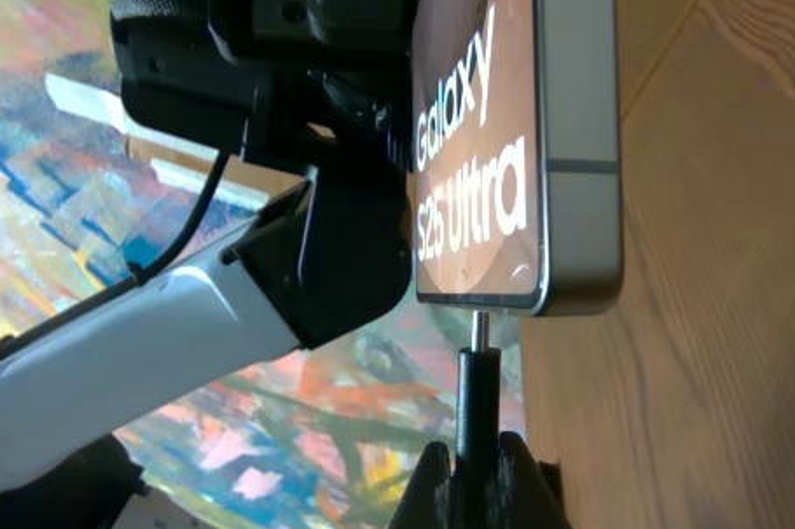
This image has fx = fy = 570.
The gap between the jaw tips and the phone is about 69 mm.
